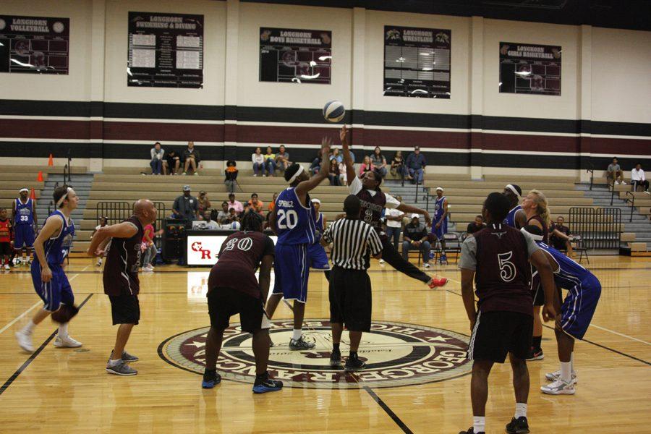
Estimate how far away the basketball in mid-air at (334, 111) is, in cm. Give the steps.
Endpoints: (322, 111), (345, 111)
Actual span ≈ 30.9 cm
Apparent span = 345 - 322 = 23 px
Focal length ≈ 610 px
Depth = focal length * actual span / apparent span = 610 * 30.9 / 23 = 819.5 cm
